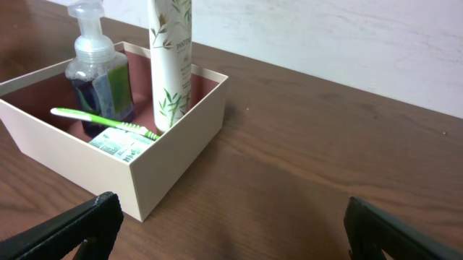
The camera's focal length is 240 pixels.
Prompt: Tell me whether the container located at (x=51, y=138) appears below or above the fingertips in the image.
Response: above

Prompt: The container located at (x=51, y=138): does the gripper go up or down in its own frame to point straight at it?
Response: down

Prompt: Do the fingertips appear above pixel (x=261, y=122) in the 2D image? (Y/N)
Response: N

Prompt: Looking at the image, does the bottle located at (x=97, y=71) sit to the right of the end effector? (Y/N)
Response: N

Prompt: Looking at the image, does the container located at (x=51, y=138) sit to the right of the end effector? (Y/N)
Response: N

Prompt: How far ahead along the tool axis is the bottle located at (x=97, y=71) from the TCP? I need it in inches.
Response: 8.2 in

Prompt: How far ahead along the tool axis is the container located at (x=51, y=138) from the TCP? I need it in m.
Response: 0.127 m

